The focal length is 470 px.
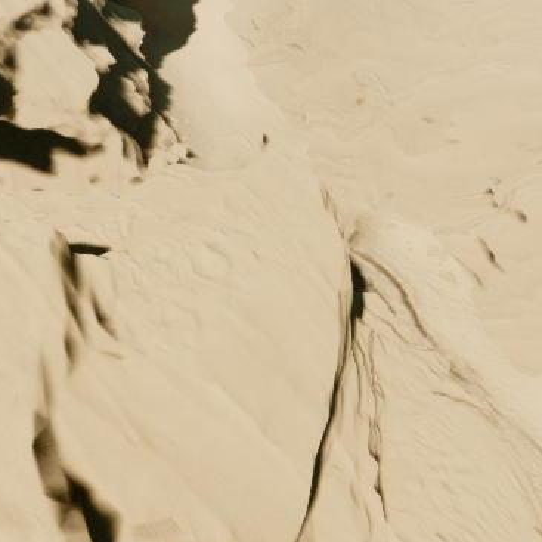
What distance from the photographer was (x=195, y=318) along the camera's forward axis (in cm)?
965

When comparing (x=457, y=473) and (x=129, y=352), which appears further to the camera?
(x=457, y=473)

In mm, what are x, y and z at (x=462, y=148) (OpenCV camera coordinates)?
(11407, -7588, 29302)

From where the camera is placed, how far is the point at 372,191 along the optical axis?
103ft

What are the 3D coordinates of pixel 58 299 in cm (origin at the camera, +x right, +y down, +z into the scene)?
(-379, 48, 815)

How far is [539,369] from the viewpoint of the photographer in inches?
1020

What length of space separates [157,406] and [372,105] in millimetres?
27960

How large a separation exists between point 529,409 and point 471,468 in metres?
12.5

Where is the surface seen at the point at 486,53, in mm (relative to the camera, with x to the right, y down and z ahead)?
(12853, -13210, 28566)

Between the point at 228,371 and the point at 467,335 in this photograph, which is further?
the point at 467,335

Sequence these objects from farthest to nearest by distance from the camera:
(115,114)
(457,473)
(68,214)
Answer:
(115,114) > (457,473) > (68,214)

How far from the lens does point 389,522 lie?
12424 millimetres

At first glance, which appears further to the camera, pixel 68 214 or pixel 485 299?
pixel 485 299

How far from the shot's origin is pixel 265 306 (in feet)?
34.2

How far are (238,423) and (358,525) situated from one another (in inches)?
167

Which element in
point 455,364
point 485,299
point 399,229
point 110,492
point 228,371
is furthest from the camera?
point 399,229

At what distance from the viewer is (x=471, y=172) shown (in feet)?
97.1

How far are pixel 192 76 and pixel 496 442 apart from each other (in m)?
33.2

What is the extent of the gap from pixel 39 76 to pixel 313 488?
19558mm

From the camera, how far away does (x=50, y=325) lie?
789 centimetres

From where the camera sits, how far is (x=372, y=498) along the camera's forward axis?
12.2 meters

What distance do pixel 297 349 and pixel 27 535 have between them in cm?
591

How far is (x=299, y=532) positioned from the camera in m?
9.91
